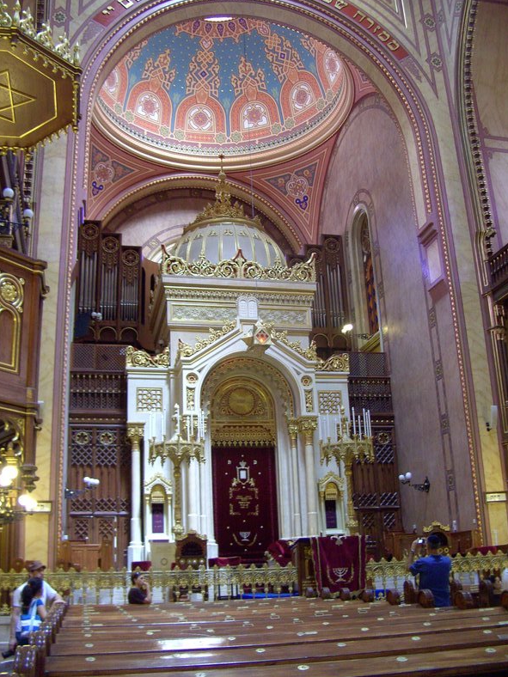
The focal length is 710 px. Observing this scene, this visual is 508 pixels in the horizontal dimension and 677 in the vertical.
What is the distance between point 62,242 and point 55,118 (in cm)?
561

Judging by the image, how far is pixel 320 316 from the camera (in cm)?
1961

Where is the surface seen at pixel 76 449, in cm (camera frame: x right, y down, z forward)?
(-384, 240, 1528)

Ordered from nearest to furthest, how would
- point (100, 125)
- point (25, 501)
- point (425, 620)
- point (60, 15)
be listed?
1. point (425, 620)
2. point (25, 501)
3. point (60, 15)
4. point (100, 125)

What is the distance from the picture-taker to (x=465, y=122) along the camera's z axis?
1584cm

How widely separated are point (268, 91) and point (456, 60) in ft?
28.8

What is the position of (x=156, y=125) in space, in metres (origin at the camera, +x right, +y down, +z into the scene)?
(-3.21, -7.00, 23.23)

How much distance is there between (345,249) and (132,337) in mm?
6788

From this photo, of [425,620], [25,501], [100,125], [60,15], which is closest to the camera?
[425,620]

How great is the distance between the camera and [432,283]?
1527cm

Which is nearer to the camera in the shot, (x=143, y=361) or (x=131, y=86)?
(x=143, y=361)

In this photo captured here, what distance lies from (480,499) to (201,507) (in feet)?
17.5

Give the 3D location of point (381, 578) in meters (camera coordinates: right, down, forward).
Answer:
(1.87, 3.53, 10.38)

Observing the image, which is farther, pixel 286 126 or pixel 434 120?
pixel 286 126

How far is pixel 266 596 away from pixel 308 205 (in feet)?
51.2

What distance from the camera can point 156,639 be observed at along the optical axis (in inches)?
161

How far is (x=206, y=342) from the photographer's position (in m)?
14.9

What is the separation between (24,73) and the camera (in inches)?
293

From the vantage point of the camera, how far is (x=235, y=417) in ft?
50.9

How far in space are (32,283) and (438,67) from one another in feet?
37.7

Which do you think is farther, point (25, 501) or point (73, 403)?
point (73, 403)

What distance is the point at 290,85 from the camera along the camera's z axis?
23365 millimetres

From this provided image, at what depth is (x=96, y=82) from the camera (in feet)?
49.1
